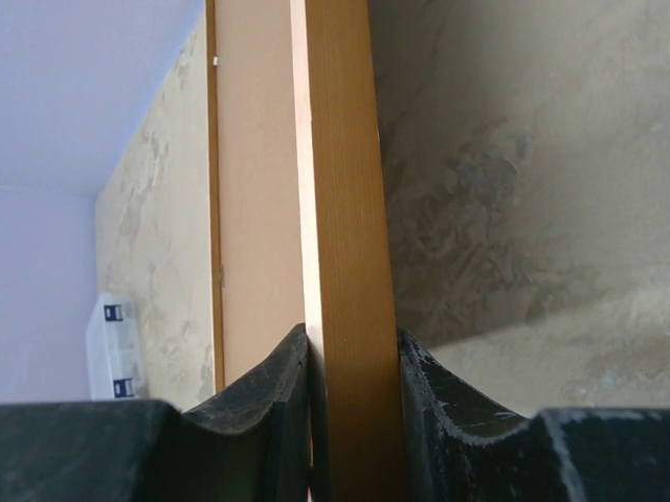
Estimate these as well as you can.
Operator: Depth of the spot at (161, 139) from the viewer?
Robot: 0.644 metres
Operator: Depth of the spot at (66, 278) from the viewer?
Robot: 0.921 metres
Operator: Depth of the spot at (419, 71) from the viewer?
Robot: 0.268 metres
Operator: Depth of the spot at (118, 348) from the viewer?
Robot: 0.662 metres
